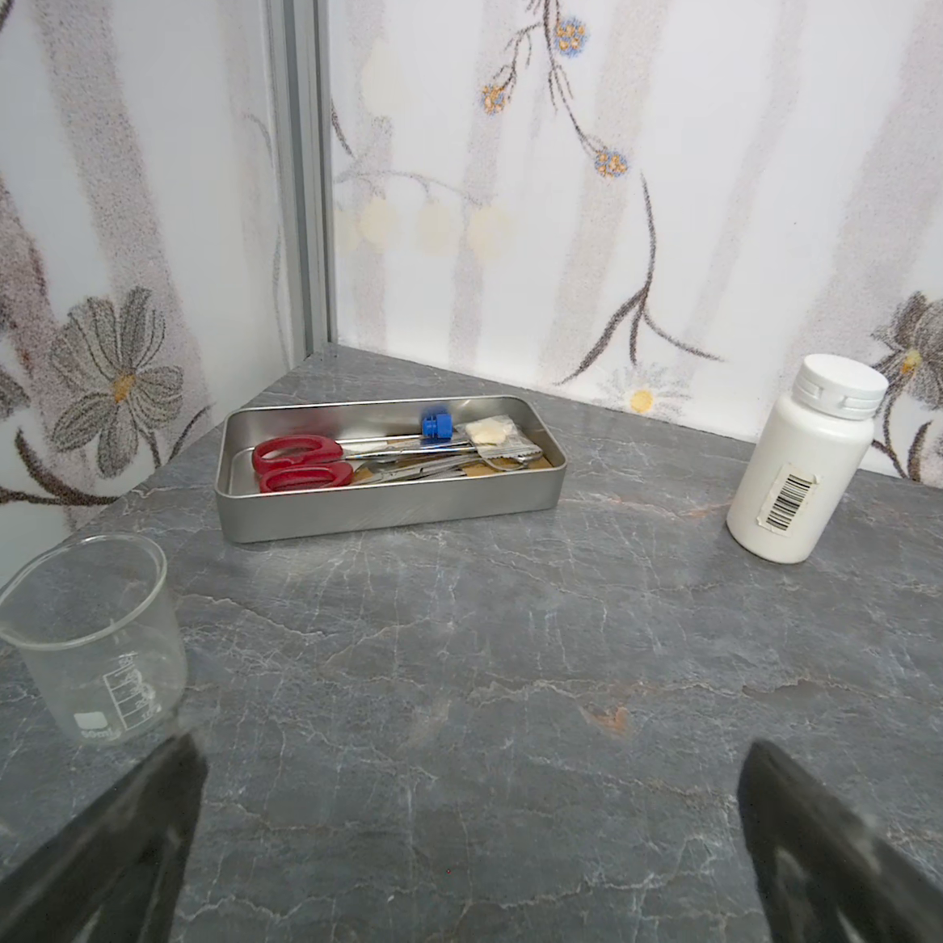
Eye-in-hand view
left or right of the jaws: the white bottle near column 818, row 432 right
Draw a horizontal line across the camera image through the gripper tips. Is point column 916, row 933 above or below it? below
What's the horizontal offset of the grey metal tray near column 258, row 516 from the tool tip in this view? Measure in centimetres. left by 10.8 centimetres
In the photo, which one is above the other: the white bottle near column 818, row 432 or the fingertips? the white bottle near column 818, row 432
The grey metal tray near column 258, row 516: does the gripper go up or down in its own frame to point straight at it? down
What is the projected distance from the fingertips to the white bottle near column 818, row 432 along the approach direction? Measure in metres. 0.194 metres
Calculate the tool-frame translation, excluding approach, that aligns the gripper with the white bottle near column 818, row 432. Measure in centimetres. right by 18.5 centimetres and down by 3.0 centimetres
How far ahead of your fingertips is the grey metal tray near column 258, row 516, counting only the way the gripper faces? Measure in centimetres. 18.0 centimetres
